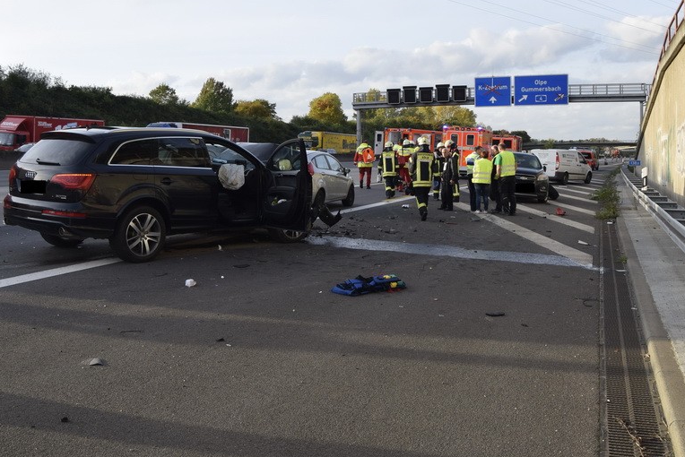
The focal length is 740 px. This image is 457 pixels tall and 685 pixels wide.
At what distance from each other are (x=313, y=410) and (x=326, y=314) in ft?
8.15

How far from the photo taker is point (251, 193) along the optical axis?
10.7 meters

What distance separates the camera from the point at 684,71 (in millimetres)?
17940

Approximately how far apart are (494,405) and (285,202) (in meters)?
6.50

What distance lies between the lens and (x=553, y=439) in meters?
4.15

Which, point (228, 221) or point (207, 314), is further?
point (228, 221)

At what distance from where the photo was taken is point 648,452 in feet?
13.2

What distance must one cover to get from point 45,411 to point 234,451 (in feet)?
4.11

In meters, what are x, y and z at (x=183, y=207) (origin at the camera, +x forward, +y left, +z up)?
(9.81, 2.10, 0.28)

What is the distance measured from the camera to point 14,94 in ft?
168

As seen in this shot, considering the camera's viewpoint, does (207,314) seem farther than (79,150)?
No

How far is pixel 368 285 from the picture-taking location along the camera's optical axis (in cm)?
798

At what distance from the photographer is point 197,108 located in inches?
2800

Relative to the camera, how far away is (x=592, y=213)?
19303mm

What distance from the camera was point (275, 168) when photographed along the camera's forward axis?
11083mm

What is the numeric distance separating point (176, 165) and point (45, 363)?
4910 mm

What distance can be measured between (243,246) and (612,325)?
5.84 m

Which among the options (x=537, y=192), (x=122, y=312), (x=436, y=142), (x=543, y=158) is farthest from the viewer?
(x=436, y=142)

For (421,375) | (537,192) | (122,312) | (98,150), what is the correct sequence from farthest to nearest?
(537,192) > (98,150) > (122,312) > (421,375)

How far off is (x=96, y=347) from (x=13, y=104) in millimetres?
50296

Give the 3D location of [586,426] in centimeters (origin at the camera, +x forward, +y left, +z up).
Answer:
(437, -145, -117)

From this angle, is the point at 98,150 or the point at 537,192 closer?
the point at 98,150

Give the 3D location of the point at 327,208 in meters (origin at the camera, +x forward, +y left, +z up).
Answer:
(13.94, 0.28, 0.38)
